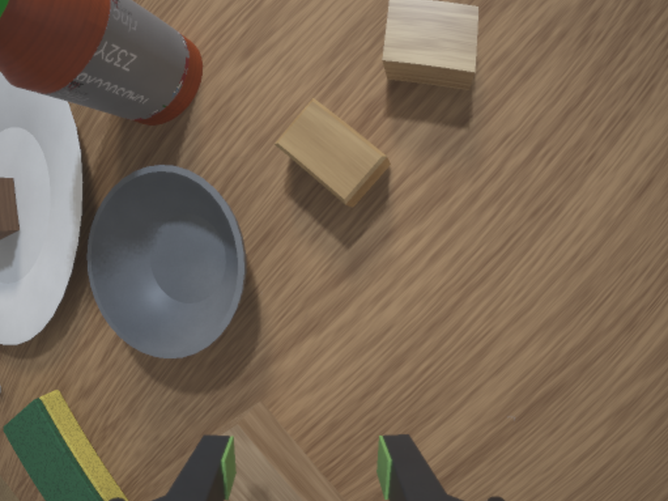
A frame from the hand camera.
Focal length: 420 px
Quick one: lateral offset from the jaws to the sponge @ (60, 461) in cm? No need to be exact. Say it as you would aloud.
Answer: Seventeen centimetres to the left.
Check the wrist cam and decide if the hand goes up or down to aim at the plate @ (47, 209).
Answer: Up.
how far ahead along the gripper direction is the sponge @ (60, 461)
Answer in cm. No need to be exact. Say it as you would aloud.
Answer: Ten centimetres.
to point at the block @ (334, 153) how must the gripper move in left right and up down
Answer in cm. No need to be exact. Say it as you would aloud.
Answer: One centimetre to the right, then eleven centimetres up.
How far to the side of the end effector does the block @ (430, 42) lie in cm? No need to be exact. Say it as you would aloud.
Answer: Five centimetres to the right.
